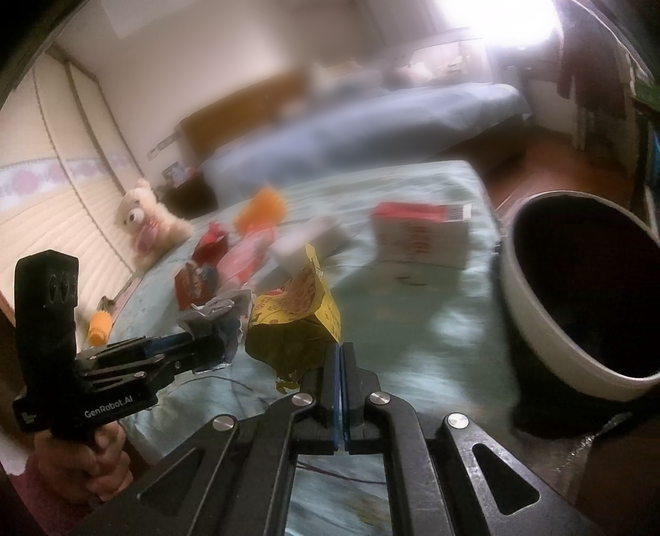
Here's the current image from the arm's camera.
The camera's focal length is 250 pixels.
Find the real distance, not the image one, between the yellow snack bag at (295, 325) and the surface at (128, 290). That's roughly 624 mm.
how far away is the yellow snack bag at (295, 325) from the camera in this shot Somewhere near 116 mm.
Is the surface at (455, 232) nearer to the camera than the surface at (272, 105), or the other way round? Pretty sure it's the surface at (455, 232).
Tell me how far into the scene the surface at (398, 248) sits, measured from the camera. About 221 mm.
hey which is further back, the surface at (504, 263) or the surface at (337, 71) The surface at (337, 71) is the more distant one.
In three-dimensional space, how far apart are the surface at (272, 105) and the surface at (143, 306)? Estimated: 2565 mm.
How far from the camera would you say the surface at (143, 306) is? 385 mm from the camera.
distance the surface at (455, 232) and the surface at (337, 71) Around 1981 mm.
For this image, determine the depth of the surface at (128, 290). Close to 485 mm.
